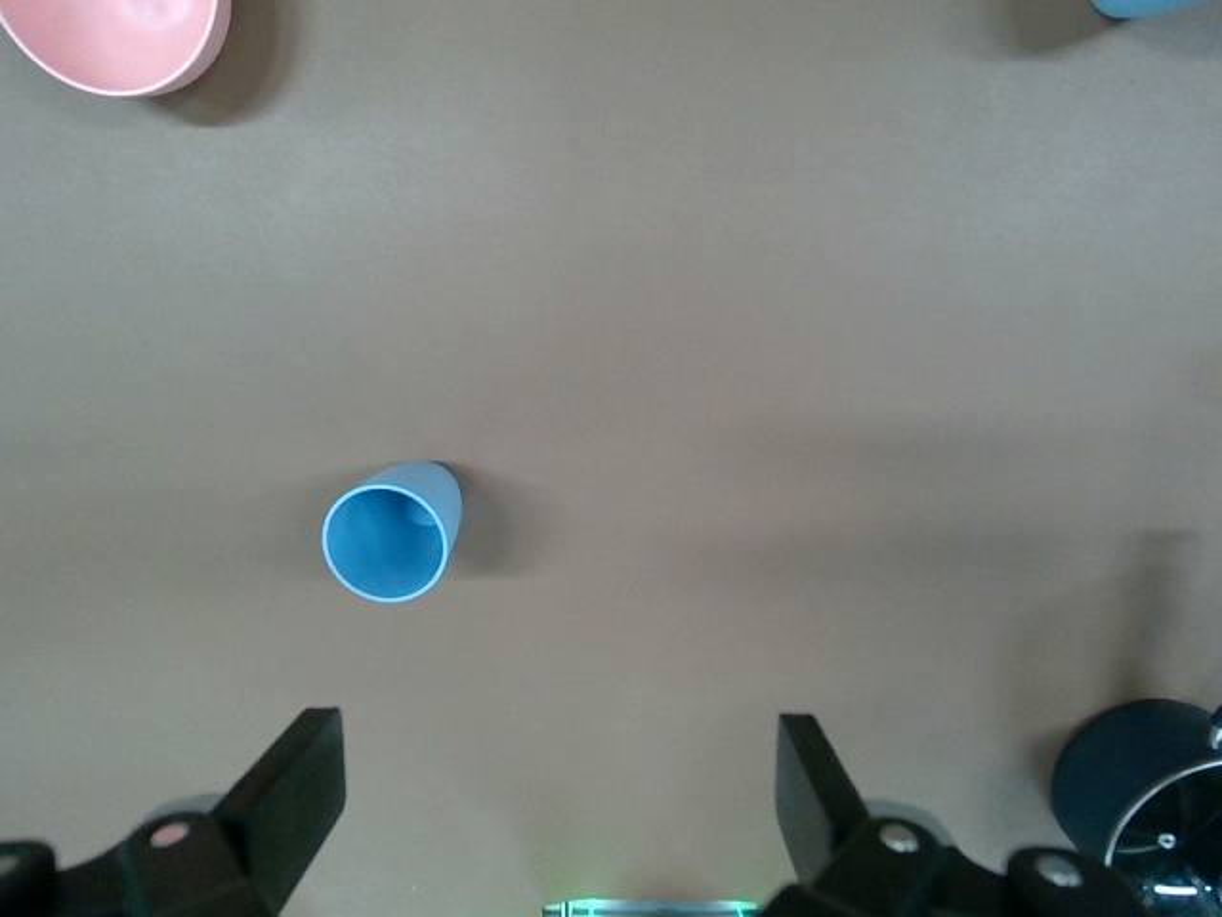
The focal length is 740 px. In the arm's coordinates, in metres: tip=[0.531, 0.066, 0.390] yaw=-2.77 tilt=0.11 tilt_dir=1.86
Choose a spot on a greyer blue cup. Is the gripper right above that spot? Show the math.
Greyer blue cup: pixel (392, 530)
Where the gripper would land: (600, 421)
Gap right in the image ≈ -0.153 m
Gap up in the image ≈ -0.076 m
Image right, in the arm's axes = (cos(yaw), sin(yaw)) = (cos(-2.77), sin(-2.77)) = (-0.932, -0.363)
Image up, in the arm's axes = (-sin(yaw), cos(yaw)) = (0.363, -0.932)
Move = gap right × image right + gap up × image up = -0.153 × (-0.932, -0.363) + (-0.076) × (0.363, -0.932) = (0.115, 0.126) m
New position = tip + move = (0.531, 0.066) + (0.115, 0.126) = (0.646, 0.192) m
Distance to move = √(0.115² + 0.126²) = 0.171 m
Lined up (within 0.02 m)? 0.171 ≥ 0.02, so no
